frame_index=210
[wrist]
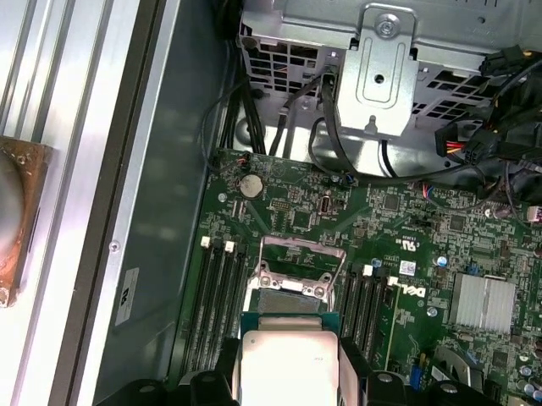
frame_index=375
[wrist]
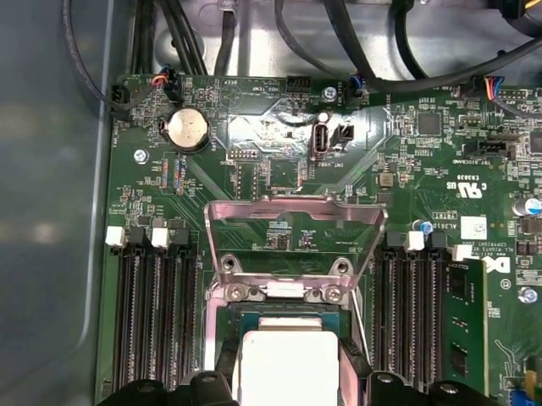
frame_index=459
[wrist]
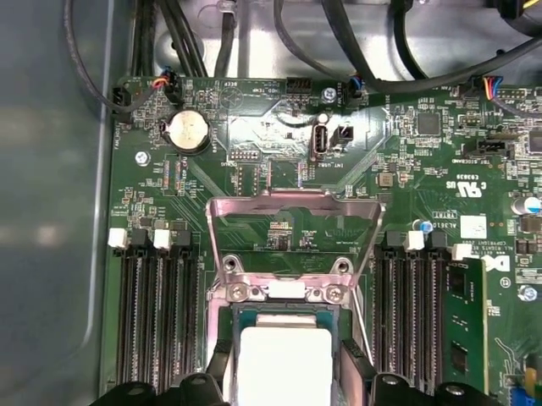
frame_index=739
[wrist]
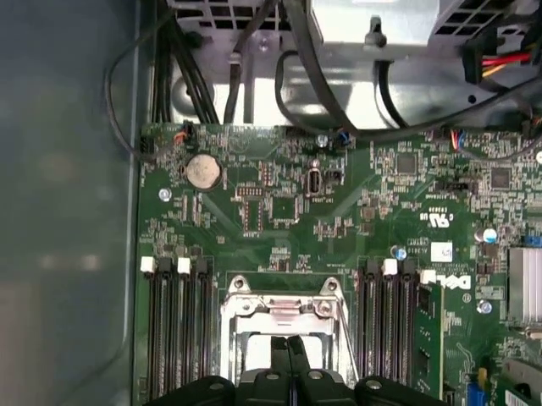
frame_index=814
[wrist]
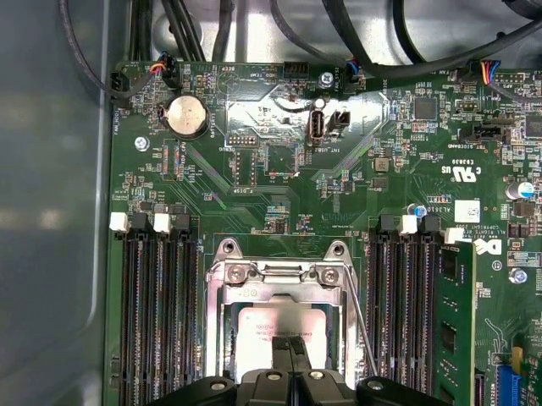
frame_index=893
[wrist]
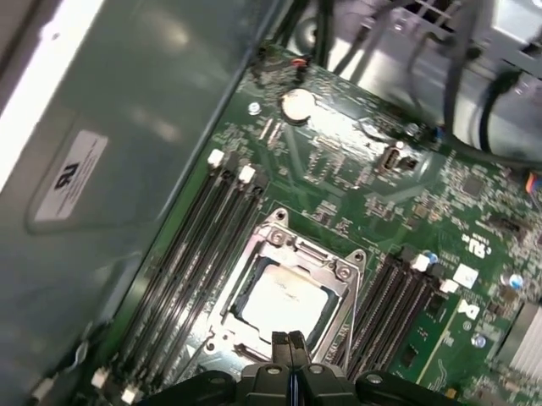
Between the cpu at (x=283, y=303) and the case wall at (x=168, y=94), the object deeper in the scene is the cpu.
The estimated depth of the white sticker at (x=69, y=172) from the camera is 0.099 meters.
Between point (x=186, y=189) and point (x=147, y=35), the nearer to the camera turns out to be point (x=147, y=35).
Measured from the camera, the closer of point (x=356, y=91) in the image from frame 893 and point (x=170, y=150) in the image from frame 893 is point (x=170, y=150) in the image from frame 893.
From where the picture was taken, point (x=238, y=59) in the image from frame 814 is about 0.189 meters away.
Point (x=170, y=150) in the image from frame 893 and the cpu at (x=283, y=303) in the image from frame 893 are 0.110 meters apart.
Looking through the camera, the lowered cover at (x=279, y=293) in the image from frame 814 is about 0.164 meters away.
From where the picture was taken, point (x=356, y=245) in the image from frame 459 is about 0.167 meters away.
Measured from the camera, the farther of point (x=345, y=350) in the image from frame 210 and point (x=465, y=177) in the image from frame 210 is point (x=465, y=177) in the image from frame 210.
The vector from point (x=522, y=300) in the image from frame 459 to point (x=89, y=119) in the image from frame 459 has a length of 0.228 meters.
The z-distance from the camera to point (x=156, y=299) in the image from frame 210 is 0.230 meters.
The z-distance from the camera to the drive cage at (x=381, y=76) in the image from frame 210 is 0.217 meters.
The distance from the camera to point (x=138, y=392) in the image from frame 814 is 0.168 meters.
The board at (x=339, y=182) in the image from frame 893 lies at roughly 0.212 meters from the camera.
